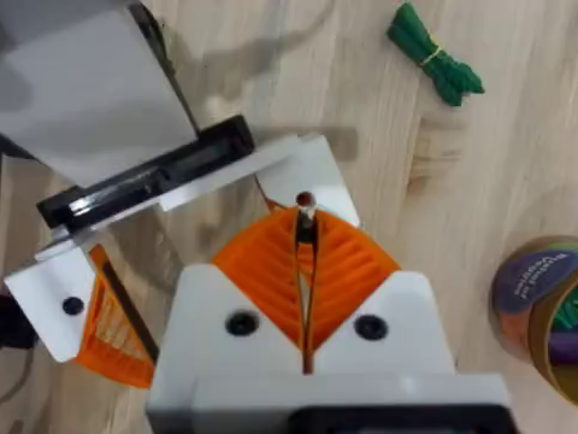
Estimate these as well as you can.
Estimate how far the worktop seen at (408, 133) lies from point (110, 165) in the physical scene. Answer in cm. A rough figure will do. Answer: 30
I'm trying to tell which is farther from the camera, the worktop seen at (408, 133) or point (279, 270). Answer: worktop seen at (408, 133)
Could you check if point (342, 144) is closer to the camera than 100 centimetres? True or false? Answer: True
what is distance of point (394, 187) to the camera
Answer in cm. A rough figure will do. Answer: 42
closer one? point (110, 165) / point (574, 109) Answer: point (110, 165)
